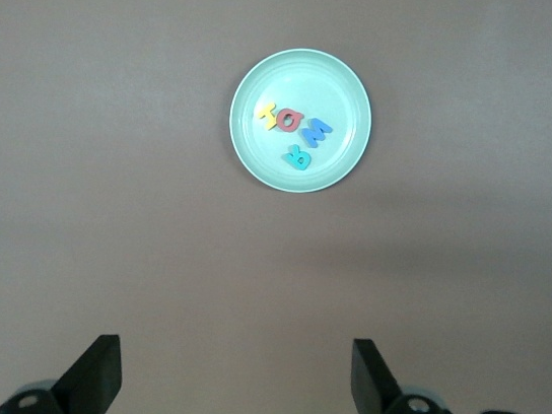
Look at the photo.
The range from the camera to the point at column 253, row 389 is 65.9 centimeters.
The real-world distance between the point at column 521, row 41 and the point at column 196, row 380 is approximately 71.7 centimeters.
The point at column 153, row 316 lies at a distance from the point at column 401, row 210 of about 43.0 centimeters.
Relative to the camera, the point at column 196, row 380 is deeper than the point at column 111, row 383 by 51.8 centimeters.
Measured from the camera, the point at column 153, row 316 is 63.9 centimeters away.
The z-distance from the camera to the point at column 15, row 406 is 9.9 centimeters.
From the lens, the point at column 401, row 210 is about 60.4 centimeters away.
